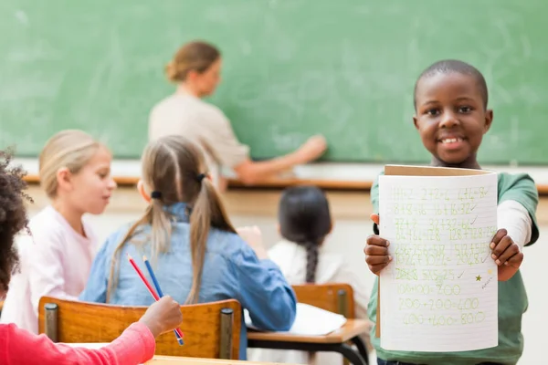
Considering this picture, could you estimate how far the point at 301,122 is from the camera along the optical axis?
284 inches

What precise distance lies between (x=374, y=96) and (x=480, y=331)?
4694mm

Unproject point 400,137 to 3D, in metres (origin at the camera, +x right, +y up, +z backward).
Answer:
(0.63, 0.23, -6.96)

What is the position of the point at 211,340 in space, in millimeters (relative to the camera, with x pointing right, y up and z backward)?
(-153, -388, -3402)

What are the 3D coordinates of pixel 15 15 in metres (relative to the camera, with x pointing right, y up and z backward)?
(-1.47, 0.96, -7.94)

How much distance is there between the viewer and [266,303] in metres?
3.82

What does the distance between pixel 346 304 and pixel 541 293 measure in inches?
102

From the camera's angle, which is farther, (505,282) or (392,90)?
(392,90)

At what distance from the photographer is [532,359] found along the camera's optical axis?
22.1 feet

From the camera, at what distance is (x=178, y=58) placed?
284 inches

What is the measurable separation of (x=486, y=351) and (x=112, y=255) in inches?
57.5

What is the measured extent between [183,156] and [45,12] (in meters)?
4.11

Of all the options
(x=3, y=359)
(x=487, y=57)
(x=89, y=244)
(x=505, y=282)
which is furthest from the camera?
(x=487, y=57)

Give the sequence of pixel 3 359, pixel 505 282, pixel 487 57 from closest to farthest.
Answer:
pixel 3 359 → pixel 505 282 → pixel 487 57

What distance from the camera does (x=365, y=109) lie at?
7037 millimetres

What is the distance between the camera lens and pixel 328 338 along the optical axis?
3.82 metres

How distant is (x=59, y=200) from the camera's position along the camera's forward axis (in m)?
4.69

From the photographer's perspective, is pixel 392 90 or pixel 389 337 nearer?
pixel 389 337

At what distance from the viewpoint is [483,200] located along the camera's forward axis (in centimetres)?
232

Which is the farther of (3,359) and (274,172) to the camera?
(274,172)

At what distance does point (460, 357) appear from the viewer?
2.64 metres

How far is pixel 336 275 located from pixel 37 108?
350 cm

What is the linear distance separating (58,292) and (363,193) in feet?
9.96
